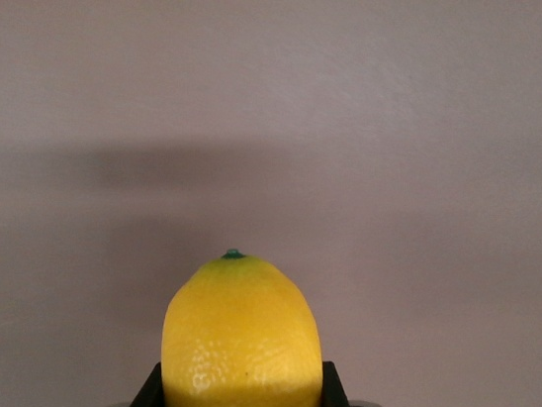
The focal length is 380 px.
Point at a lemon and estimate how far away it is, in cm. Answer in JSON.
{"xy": [242, 363], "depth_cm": 12.0}
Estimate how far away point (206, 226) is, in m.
0.288
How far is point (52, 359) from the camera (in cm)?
31.8
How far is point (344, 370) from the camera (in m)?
0.325
